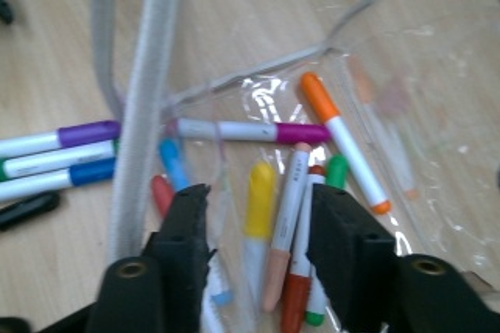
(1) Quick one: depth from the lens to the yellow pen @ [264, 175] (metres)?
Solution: About 0.276 metres from the camera.
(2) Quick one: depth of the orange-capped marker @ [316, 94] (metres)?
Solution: About 0.285 metres from the camera.
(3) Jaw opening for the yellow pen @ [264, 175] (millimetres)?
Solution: I'd put it at 21 millimetres.
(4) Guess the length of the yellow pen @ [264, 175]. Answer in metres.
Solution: 0.102 metres end to end.
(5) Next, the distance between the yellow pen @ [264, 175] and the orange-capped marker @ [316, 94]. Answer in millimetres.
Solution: Close to 83 millimetres.
